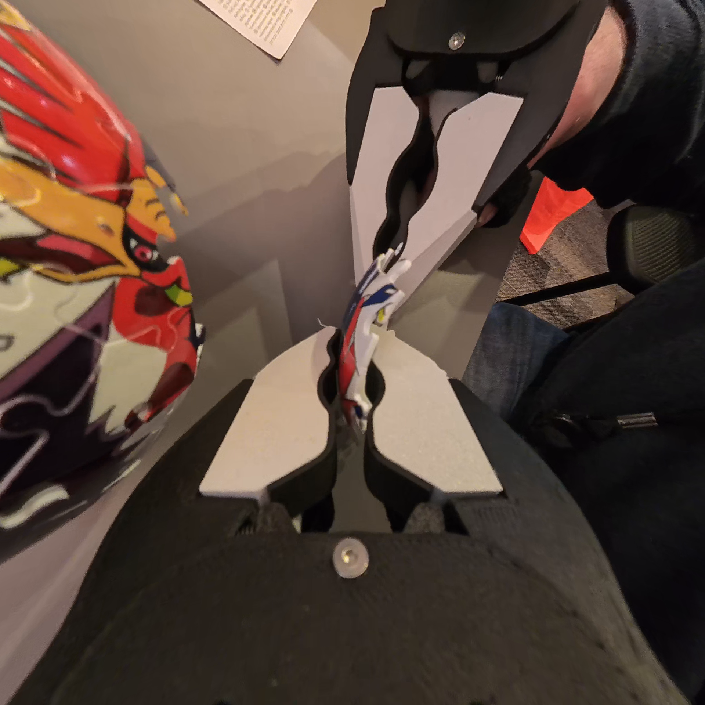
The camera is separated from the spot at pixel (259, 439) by 7.4 cm.
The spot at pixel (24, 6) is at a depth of 14.0 cm.
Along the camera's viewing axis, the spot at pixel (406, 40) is 12.2 cm out.
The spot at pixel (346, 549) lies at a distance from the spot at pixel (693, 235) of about 36.6 cm.
